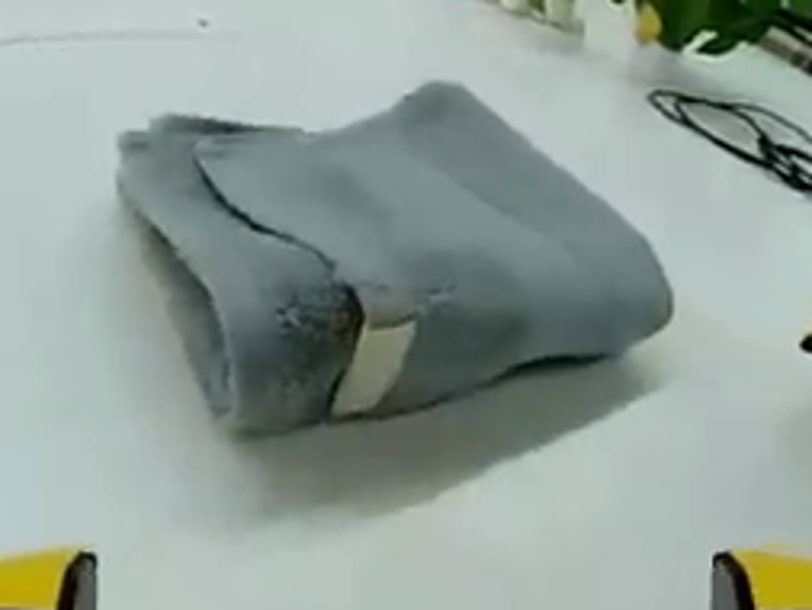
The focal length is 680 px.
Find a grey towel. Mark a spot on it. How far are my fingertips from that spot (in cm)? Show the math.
Where the fingertips would meet: at (419, 513), depth ≈ 12.4 cm
Grey towel: at (380, 264), depth ≈ 21.6 cm
Ahead = object depth - fingertip depth = 21.6 - 12.4 = 9.2 cm
Right of the fingertips ≈ -1.4 cm
Down from the fingertips ≈ -4.6 cm
Straight-line distance = √(ahead² + right² + down²) = √(9.2² + (-1.4)² + (-4.6)²) = 10.4 cm
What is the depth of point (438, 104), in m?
0.33
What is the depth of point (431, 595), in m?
0.18
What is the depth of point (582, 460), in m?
0.24
